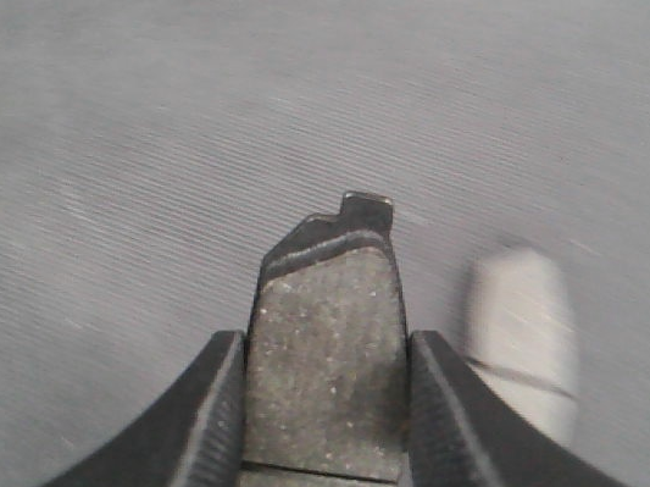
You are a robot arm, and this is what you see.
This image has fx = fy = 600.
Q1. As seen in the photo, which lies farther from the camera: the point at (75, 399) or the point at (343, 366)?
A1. The point at (75, 399).

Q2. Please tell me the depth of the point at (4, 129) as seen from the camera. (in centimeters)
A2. Approx. 27.2 centimeters.

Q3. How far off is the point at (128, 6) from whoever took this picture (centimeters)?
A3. Approx. 29.4 centimeters.

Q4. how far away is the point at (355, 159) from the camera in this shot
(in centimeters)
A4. Approx. 27.1 centimeters.

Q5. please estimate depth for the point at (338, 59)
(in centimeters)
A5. Approx. 28.7 centimeters.

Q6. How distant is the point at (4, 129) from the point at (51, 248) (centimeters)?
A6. Approx. 6.3 centimeters.

